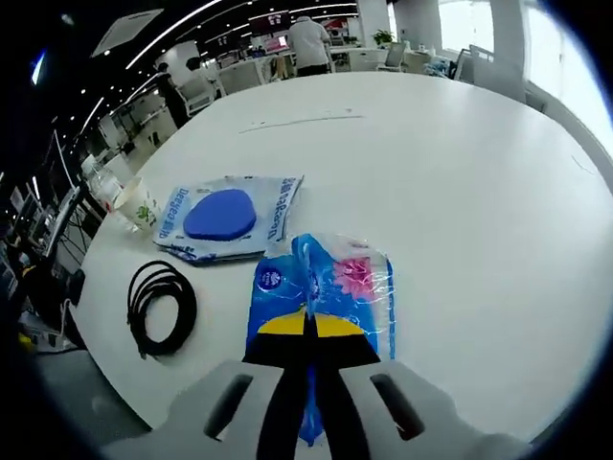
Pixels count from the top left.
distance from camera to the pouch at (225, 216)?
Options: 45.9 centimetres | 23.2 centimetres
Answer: 23.2 centimetres
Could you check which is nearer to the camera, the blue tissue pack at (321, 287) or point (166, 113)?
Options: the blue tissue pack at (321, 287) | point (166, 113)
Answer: the blue tissue pack at (321, 287)
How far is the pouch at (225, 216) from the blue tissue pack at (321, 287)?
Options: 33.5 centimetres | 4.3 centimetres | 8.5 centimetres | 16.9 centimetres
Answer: 16.9 centimetres
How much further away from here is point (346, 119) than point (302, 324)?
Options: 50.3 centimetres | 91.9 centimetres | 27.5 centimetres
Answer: 27.5 centimetres
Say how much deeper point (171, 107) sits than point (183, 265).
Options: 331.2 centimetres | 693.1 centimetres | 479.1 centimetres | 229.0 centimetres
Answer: 229.0 centimetres
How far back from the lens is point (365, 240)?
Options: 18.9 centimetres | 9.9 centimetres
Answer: 18.9 centimetres
